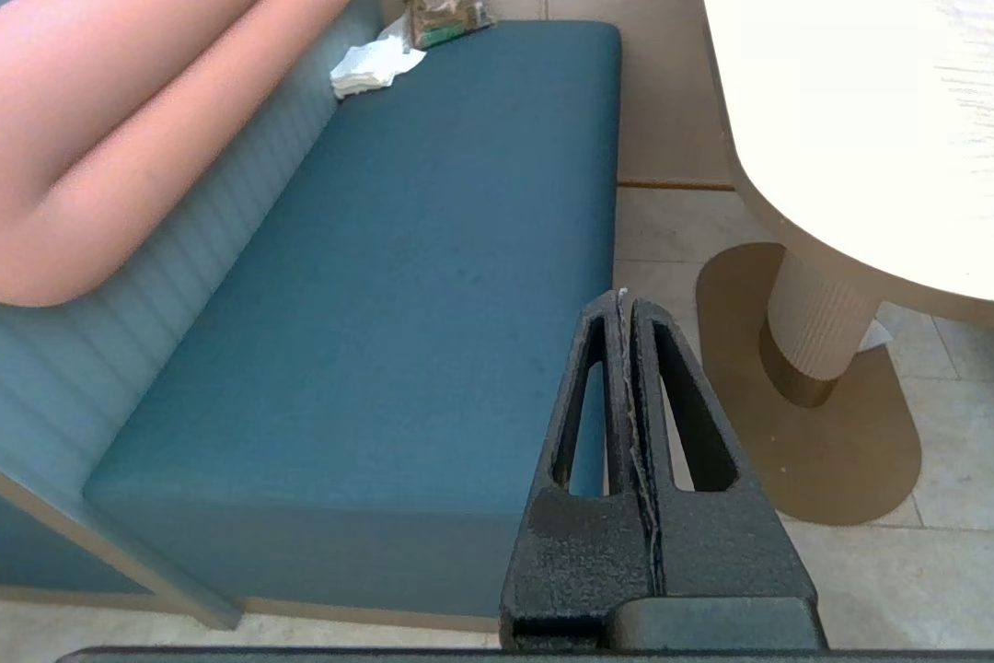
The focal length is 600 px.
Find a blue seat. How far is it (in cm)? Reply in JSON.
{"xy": [317, 466], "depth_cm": 60.7}
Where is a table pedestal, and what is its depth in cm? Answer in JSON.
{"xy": [811, 397], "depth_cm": 115.7}
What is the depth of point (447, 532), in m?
0.610
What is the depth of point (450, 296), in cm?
76.6
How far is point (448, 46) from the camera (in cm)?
128.1
